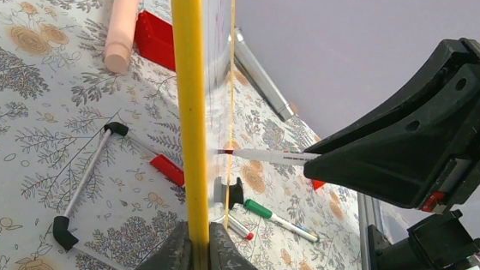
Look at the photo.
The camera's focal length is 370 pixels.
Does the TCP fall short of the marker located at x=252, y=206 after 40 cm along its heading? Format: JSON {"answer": false}
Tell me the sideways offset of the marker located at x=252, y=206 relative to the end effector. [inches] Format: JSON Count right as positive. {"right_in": 2.4}
